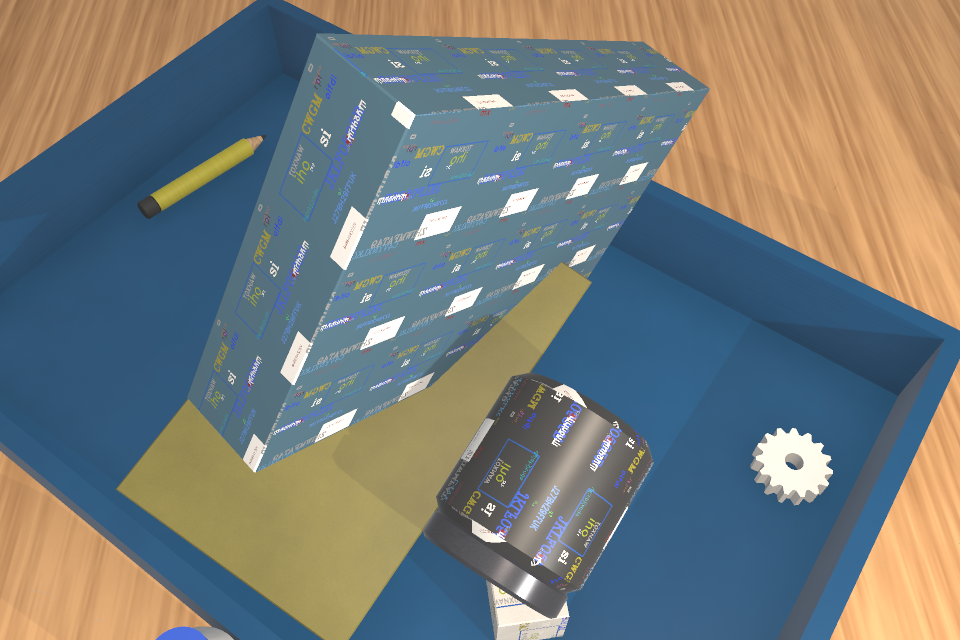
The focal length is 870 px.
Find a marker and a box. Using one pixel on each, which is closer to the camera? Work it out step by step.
Marker: pixel (198, 176), depth ≈ 69.5 cm
Box: pixel (423, 217), depth ≈ 34.9 cm
Depths: 34.9 < 69.5
Closer: box
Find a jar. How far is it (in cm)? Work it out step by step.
Position in the image: (539, 491)
Edges: (485, 578), (595, 403)
Size in pixels = √((595 - 485)² + (578 - 403)²) = 207 px
Real size ≈ 9.9 cm
Distance = focal length · real size / size in pixels = 870 · 9.9 / 207 = 41.6 cm
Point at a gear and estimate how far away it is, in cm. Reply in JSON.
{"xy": [786, 477], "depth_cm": 55.2}
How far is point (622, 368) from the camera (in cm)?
61.2
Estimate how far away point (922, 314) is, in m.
0.553
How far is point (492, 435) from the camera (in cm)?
43.7
